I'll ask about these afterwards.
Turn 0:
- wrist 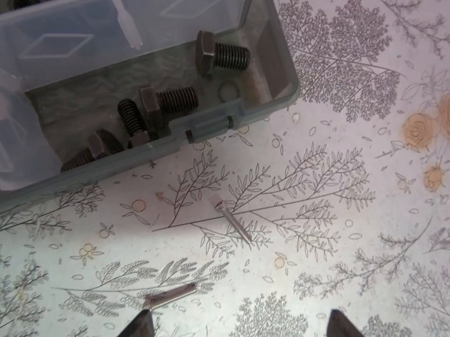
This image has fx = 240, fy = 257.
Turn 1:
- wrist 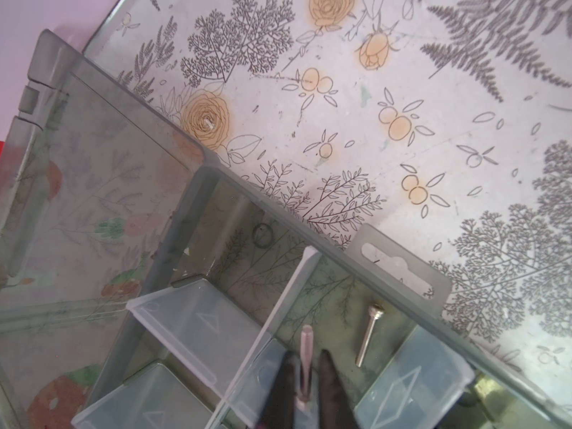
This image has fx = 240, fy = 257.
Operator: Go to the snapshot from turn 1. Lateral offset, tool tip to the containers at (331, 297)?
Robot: 0.5 in to the right
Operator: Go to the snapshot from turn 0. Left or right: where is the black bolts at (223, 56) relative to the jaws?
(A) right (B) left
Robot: (B) left
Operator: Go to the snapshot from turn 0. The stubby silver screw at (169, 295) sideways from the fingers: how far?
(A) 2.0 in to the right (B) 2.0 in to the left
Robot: (B) 2.0 in to the left
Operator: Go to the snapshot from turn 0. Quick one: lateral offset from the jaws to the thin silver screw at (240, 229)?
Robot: 0.1 in to the left
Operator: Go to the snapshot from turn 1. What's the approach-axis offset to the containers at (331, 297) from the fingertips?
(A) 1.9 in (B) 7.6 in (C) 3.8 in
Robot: (A) 1.9 in
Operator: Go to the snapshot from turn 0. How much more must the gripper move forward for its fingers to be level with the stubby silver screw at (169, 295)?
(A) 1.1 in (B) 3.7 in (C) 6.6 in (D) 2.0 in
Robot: (D) 2.0 in
